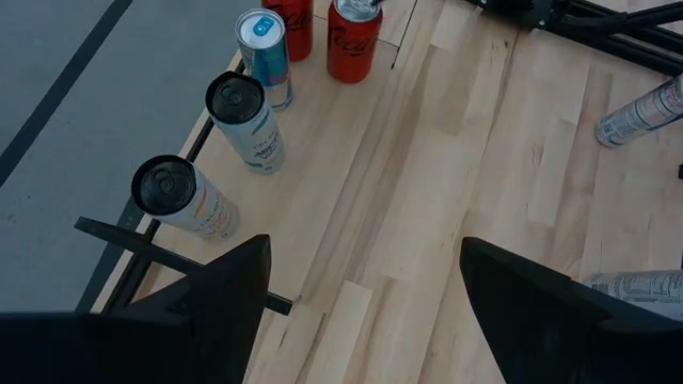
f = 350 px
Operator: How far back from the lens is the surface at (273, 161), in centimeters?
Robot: 43.0 cm or so.
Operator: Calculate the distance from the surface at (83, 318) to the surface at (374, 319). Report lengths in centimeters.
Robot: About 46.4 cm apart.
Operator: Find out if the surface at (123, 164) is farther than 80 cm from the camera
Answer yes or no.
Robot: yes
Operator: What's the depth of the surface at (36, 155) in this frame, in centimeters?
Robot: About 130.6 cm.
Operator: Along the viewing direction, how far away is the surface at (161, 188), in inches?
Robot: Roughly 11.4 in.
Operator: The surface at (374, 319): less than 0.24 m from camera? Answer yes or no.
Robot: no
